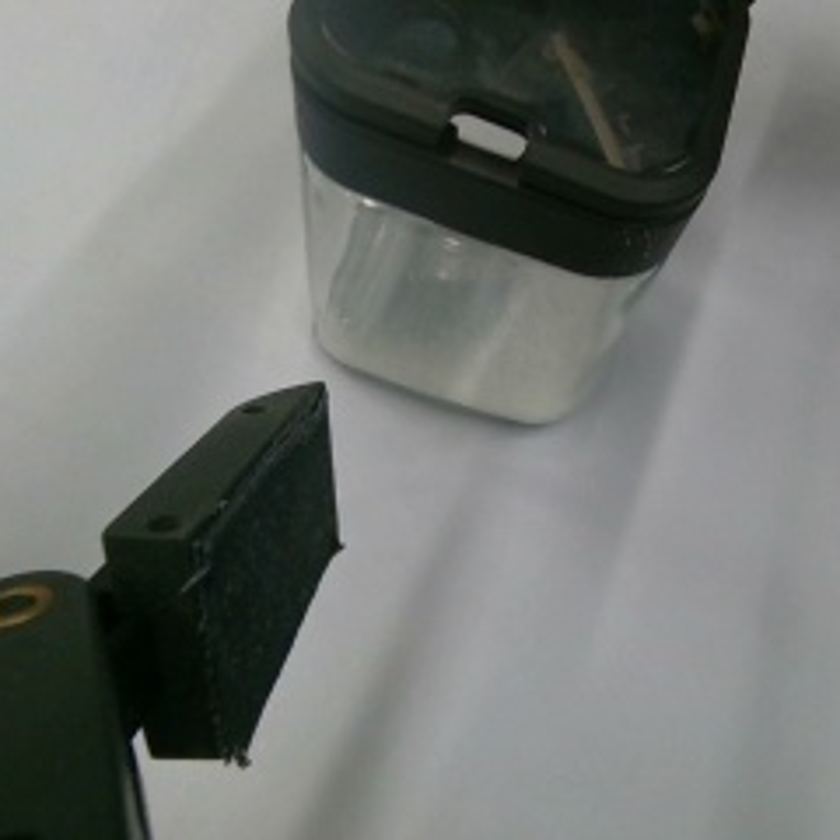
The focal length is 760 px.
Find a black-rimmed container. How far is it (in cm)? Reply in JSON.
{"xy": [512, 124], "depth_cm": 12.0}
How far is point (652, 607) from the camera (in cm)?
18.3
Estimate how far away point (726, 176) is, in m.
0.25
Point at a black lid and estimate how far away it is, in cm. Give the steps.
Location: (596, 75)
Endpoints: (302, 138), (722, 138)
Size in pixels = 722 - 302 = 420 px
Actual size: about 7.1 cm
Depth = focal length * actual size / size in pixels = 760 * 7.1 / 420 = 12.8 cm
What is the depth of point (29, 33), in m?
0.22
